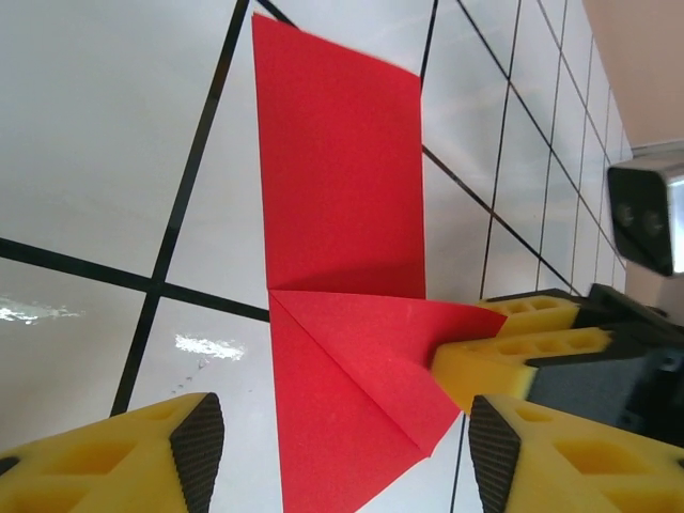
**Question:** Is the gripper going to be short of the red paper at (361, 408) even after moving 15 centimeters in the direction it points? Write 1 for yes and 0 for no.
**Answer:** 0

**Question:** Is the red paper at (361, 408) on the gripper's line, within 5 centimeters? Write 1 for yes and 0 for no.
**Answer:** 0

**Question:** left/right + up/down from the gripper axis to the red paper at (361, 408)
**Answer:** 0.7 centimeters to the right, 6.3 centimeters down

